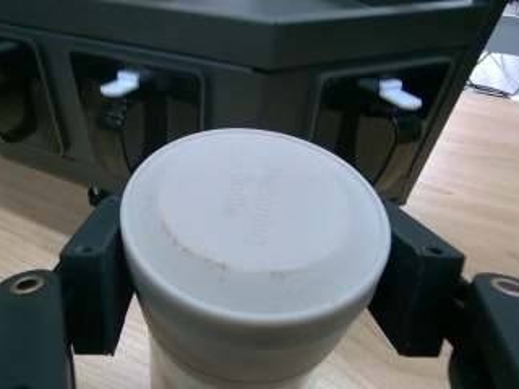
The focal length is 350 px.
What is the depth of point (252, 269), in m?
0.064
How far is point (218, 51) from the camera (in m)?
0.147
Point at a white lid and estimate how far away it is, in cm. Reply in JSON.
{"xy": [255, 219], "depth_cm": 7.3}
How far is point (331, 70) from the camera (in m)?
0.154
